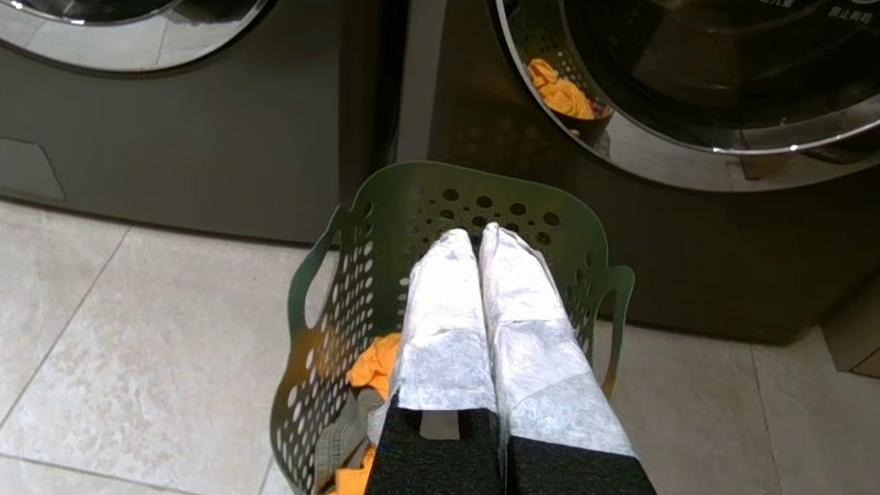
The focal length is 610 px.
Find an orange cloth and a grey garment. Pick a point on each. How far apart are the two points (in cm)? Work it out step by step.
Orange cloth: at (564, 98), depth ≈ 70.1 cm
Grey garment: at (342, 436), depth ≈ 69.4 cm
Offset across the image ≈ 46.2 cm
Depth offset = 70.1 − 69.4 = 0.7 cm
Distance = √(offset across the image² + depth offset²) = √(46.2² + 0.7²) = 46.2 cm
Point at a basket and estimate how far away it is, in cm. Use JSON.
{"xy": [421, 197], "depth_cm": 75.5}
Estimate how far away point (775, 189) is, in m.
0.737
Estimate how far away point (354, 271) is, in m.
0.718
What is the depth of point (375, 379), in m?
0.769
